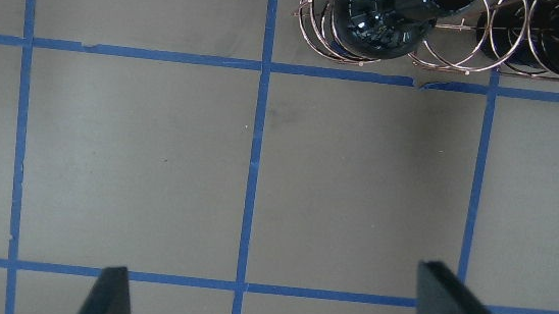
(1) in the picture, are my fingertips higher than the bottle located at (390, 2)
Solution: No.
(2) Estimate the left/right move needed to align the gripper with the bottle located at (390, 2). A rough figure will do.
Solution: Right: 8 cm.
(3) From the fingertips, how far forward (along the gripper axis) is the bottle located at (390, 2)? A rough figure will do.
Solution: About 14 cm.
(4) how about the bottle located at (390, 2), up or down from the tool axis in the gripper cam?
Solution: Up.
